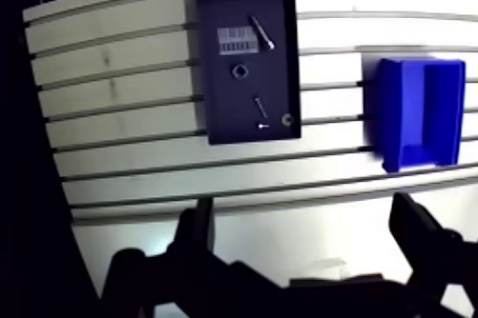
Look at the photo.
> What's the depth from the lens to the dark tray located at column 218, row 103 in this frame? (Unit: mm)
491 mm
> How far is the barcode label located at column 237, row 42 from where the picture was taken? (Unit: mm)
460 mm
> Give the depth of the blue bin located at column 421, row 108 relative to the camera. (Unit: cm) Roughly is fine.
50 cm
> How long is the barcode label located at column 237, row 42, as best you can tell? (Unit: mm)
52 mm
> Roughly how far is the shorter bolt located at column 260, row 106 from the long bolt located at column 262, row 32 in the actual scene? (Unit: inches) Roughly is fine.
4 in
